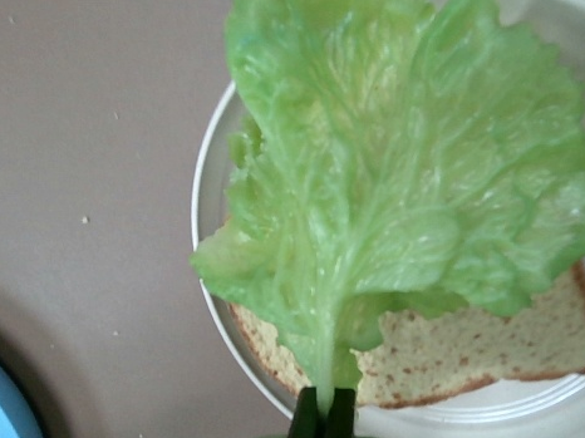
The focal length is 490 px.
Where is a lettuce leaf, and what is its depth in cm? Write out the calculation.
Position in the image: (391, 202)
Edge pixels: (231, 9), (517, 311)
Size in pixels = sqrt((517 - 231)^2 + (311 - 9)^2) = 416 px
Physical size ≈ 10.5 cm
Depth = focal length * physical size / size in pixels = 490 * 10.5 / 416 = 12.4 cm
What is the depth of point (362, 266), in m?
0.130
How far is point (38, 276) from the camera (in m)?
0.277
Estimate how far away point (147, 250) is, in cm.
24.7
